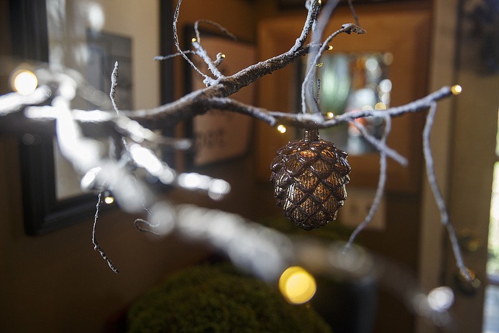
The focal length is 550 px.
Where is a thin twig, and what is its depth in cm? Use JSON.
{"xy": [439, 193], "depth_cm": 50.9}
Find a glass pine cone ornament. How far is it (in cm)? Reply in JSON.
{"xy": [310, 180], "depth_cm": 47.3}
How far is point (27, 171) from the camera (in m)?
0.726
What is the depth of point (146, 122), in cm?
47.2
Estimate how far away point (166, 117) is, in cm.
47.2
